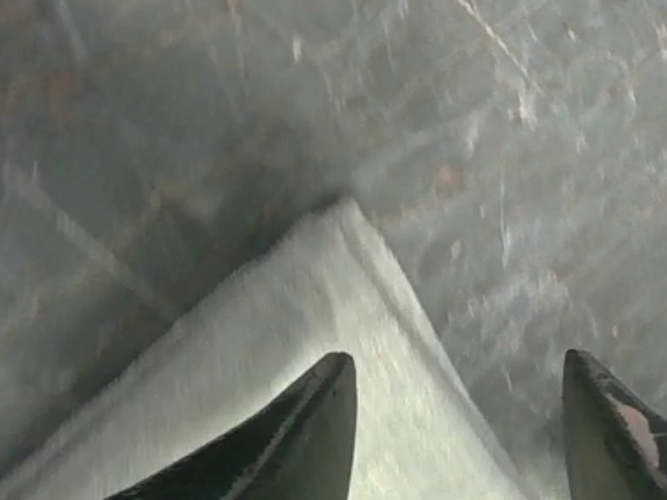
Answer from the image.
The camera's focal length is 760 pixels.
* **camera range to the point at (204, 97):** 136 mm
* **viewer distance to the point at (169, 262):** 148 mm
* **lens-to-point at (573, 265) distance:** 231 mm
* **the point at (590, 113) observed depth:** 200 mm
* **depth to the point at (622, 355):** 284 mm
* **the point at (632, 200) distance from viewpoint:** 234 mm
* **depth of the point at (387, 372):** 194 mm
